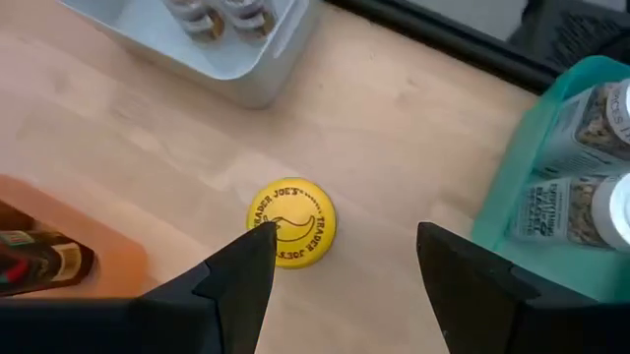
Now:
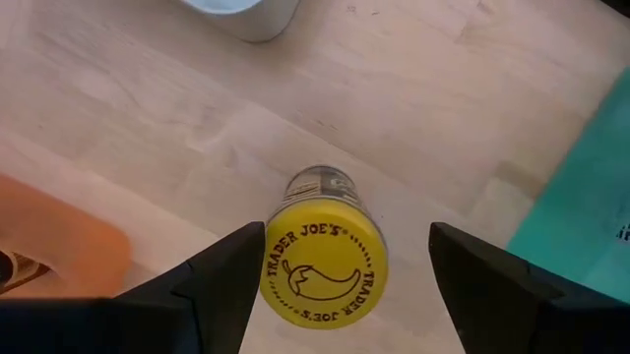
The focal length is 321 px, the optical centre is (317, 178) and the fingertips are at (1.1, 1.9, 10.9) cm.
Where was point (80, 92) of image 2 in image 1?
[130, 145]
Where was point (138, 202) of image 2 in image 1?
[158, 224]
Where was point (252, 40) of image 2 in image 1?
[251, 107]
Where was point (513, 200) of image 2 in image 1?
[456, 217]
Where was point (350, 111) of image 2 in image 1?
[323, 155]
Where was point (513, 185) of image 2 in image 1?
[453, 206]
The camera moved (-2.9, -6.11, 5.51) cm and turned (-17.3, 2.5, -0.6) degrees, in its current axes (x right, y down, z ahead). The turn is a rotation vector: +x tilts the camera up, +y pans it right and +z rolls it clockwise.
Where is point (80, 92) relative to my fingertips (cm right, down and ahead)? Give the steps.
Same point in image 1: (130, 145)
Lens distortion: small
Corrected for the turn = (130, 145) rotated by (17.3, -2.5, 0.6) degrees = (95, 36)
Shift in y = 36 − 92 = -56 px
Pixels from centre = 36 − 178 = -142 px
Depth = (focal length × move down − pixels from centre × move ahead) ÷ shift = (321 × (-6.11) − (-142) × 5.51) ÷ (-56) = (-1961.31 − (-782.42)) ÷ (-56) = -1178.89 ÷ (-56) = 21.1 cm
Right of the camera ≈ -15.9 cm
Down from the camera ≈ -5.7 cm
From the fingertips = (right, down, depth) − fingertips = (-15.9, -5.7, 21.1) − (1.1, 1.9, 10.9) = (-17.0, -7.6, 10.2) cm
Between the fingers? no
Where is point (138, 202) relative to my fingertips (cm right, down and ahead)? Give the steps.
Same point in image 1: (158, 224)
Lens distortion: small
Corrected for the turn = (158, 224) rotated by (17.3, -2.5, 0.6) degrees = (140, 124)
Shift in y = 124 − 202 = -78 px
Pixels from centre = 124 − 178 = -54 px
Depth = (focal length × move down − pixels from centre × move ahead) ÷ shift = (321 × (-6.11) − (-54) × 5.51) ÷ (-78) = (-1961.31 − (-297.54)) ÷ (-78) = -1663.77 ÷ (-78) = 21.3 cm
Right of the camera = (x − centre x) × depth ÷ focal length = (138 − 317) × 21.3 ÷ 321 = -11.9 cm
Down from the camera = (y − centre y) × depth ÷ focal length = (202 − 178) × 21.3 ÷ 321 = 1.6 cm
From the fingertips = (right, down, depth) − fingertips = (-11.9, 1.6, 21.3) − (1.1, 1.9, 10.9) = (-13.0, -0.3, 10.4) cm
Between the fingers? no
